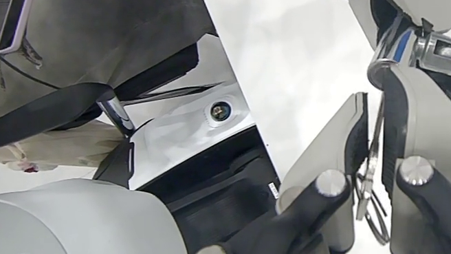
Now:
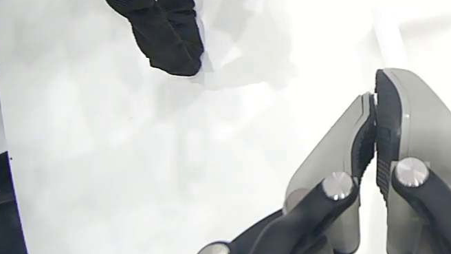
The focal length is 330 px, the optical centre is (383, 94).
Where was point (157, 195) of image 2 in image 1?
hidden
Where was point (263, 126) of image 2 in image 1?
out of view
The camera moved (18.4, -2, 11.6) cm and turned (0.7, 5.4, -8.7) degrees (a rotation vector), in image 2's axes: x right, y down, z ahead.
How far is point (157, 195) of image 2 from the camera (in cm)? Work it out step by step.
Same point in image 1: hidden, so can't triangulate
Estimated depth ~ 30.5 cm
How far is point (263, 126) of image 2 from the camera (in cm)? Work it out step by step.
Same point in image 1: out of view, so can't triangulate
Estimated depth ~ 30.8 cm
